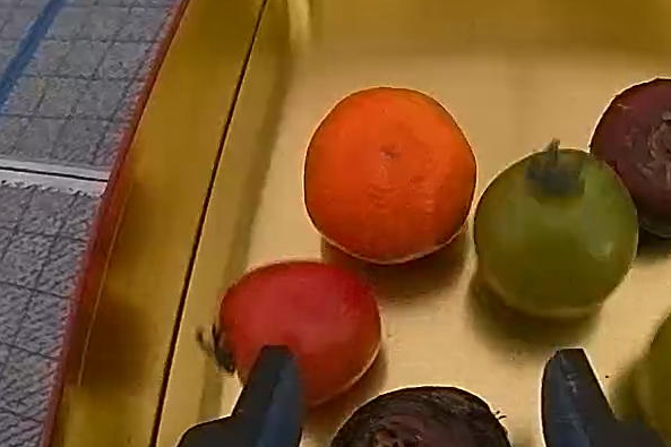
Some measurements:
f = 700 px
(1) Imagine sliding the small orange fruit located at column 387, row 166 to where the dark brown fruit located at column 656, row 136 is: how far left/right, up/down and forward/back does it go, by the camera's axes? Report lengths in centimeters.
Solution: right 6.4; up 0.8; forward 1.1
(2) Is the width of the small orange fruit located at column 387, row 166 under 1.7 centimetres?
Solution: no
